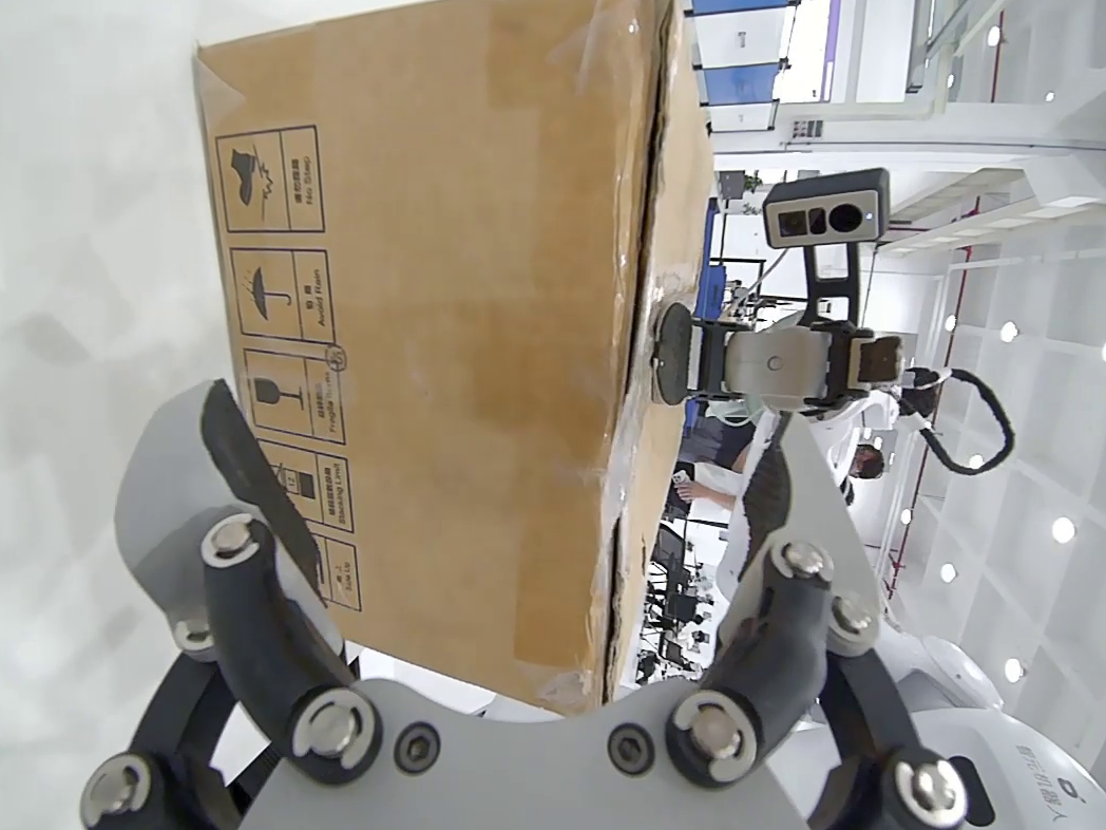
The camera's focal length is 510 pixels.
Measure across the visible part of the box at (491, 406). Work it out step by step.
Physical span ≈ 23.7 cm
Edges: (437, 2), (532, 702)
Apparent span = √((532 - 437)² + (702 - 2)²) = 706 px
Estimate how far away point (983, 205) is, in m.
4.906
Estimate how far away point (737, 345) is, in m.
0.316
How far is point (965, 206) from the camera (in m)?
5.217
